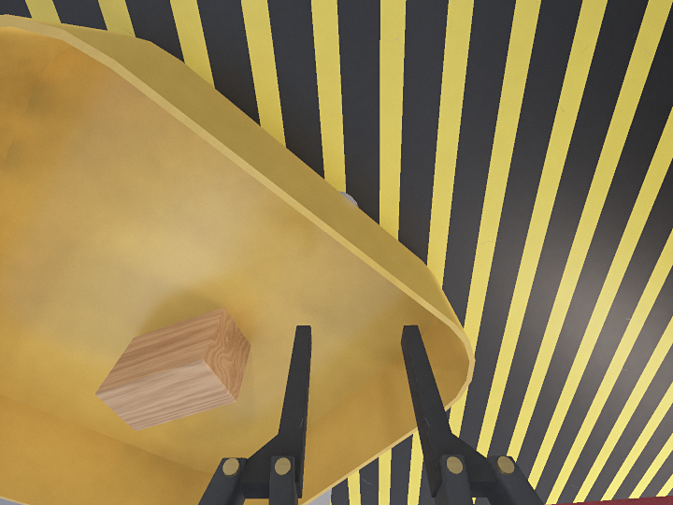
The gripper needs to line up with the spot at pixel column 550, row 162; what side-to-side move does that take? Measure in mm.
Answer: It comes to 93 mm to the right.
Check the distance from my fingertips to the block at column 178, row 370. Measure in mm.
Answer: 85 mm from the fingertips.
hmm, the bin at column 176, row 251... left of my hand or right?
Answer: The bin at column 176, row 251? left.
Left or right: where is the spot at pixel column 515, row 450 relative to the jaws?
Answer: That's right.
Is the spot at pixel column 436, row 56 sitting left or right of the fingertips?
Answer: My answer: right.
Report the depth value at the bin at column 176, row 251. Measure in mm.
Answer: 173 mm from the camera.
